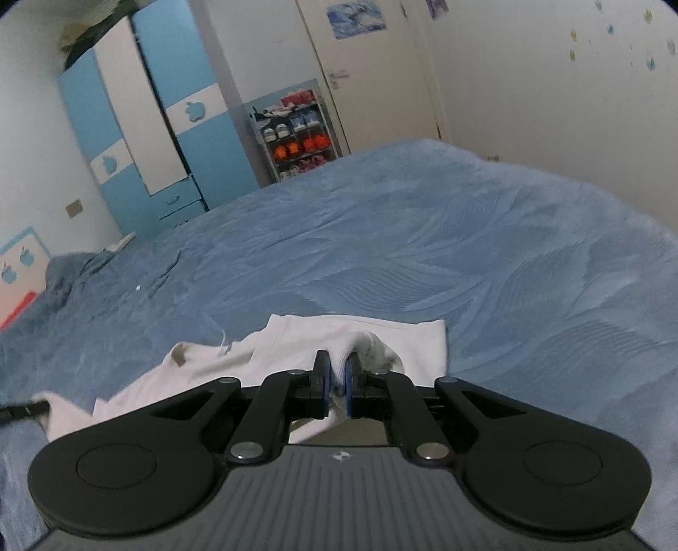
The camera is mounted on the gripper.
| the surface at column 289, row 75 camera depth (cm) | 211.1 |
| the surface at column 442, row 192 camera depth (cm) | 55.2 |
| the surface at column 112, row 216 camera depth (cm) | 197.7 |
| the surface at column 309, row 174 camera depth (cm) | 108.2 |
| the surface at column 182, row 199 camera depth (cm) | 198.7 |
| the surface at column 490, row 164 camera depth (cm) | 59.5 |
